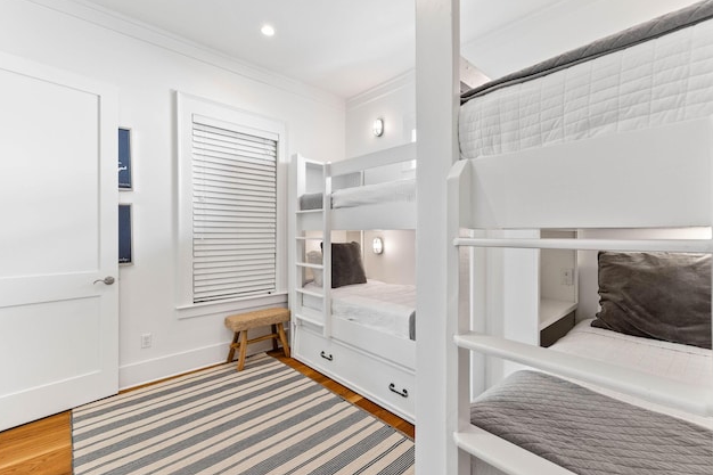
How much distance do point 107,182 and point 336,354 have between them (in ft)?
6.73

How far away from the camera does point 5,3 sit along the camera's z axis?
6.37ft

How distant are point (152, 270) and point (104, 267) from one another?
32 cm

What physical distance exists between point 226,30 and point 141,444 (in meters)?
2.80

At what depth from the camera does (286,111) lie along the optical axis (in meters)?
3.22

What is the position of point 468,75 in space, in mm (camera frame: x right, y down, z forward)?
(437, -630, 1242)

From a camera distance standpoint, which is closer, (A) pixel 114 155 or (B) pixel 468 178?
(B) pixel 468 178

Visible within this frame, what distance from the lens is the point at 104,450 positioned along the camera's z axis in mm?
1682

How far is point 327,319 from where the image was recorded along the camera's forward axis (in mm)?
2575

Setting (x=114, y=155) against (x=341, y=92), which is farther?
(x=341, y=92)

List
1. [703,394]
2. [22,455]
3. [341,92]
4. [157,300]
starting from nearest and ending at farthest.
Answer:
[703,394], [22,455], [157,300], [341,92]

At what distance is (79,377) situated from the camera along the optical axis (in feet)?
6.94

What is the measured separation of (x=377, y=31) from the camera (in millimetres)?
2450

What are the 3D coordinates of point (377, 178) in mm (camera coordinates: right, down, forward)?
(225, -631, 3406)

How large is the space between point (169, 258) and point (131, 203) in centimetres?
49

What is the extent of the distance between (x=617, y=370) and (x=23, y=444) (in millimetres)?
2706

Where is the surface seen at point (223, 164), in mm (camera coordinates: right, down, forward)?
(-1170, -644, 2834)

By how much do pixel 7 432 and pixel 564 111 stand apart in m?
3.07

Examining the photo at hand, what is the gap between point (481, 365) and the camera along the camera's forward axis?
1.79 m

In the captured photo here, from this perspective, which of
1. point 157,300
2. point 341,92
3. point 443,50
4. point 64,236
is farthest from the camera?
point 341,92

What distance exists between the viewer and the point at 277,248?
124 inches

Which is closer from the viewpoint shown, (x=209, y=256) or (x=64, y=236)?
(x=64, y=236)

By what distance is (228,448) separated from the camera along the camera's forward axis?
1.70m
